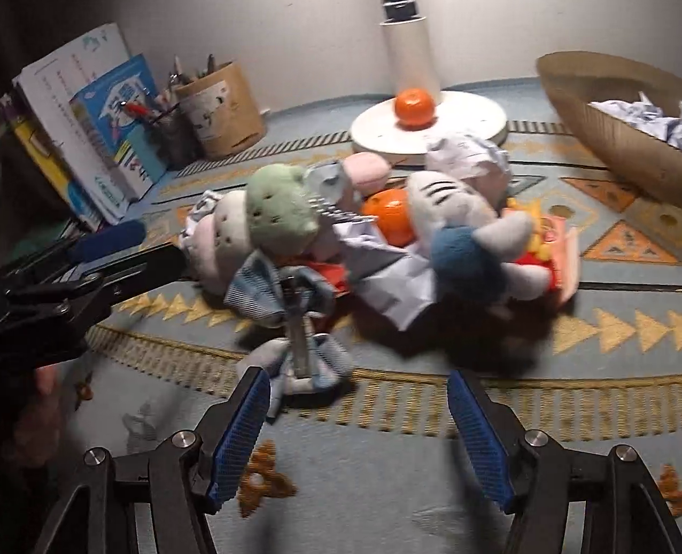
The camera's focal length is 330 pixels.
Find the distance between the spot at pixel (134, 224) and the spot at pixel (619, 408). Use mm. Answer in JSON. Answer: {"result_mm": 307}
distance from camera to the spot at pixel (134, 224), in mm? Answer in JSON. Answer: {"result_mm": 199}
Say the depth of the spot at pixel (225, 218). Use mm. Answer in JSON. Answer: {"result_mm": 181}
